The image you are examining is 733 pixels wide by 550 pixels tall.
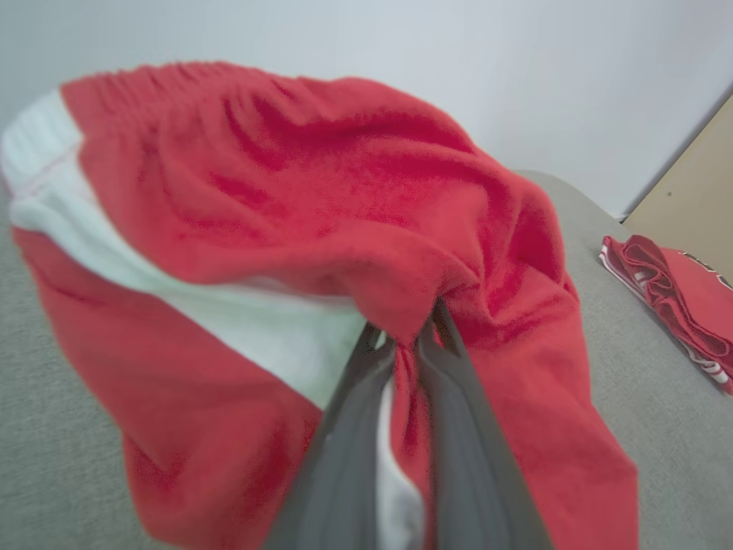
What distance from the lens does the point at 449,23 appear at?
1.556 ft

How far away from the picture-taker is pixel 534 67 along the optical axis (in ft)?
1.91

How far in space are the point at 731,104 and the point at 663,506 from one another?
1.10 m

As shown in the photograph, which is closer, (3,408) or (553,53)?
(3,408)

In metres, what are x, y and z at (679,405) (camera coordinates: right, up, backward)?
(0.261, -0.109, -0.275)

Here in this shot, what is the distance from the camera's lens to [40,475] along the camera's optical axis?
0.455ft

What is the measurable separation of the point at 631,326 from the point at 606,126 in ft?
2.10

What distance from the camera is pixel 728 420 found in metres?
0.28

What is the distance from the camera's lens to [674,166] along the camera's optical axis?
0.96 m

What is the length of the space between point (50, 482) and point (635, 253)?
0.46 m

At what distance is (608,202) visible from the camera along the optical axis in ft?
3.33

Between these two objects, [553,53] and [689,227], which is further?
[689,227]

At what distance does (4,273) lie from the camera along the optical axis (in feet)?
0.65

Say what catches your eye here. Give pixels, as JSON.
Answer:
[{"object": "cloth", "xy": [295, 190]}]

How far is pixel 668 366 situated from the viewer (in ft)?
0.99

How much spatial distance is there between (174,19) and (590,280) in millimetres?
475

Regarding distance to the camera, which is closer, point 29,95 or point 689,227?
point 29,95

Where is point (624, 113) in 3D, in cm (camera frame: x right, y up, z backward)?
(56.3, 35.7, -76.1)
